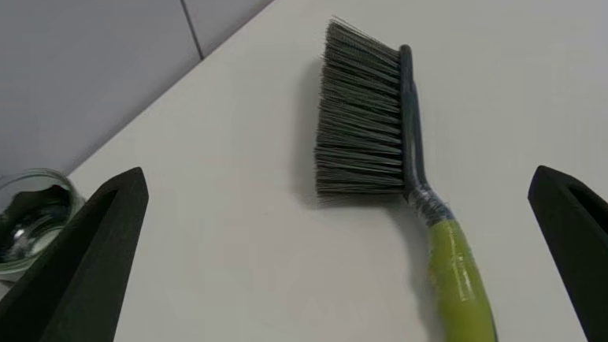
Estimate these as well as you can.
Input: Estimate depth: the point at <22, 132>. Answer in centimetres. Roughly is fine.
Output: About 39 centimetres from the camera.
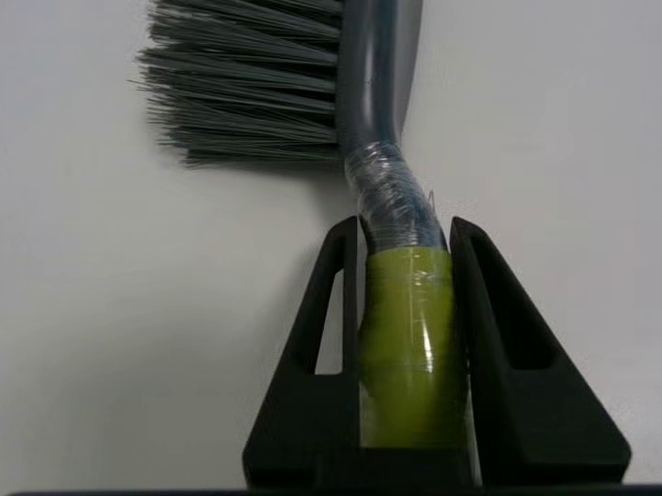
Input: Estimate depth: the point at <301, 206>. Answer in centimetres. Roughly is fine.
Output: About 14 centimetres from the camera.
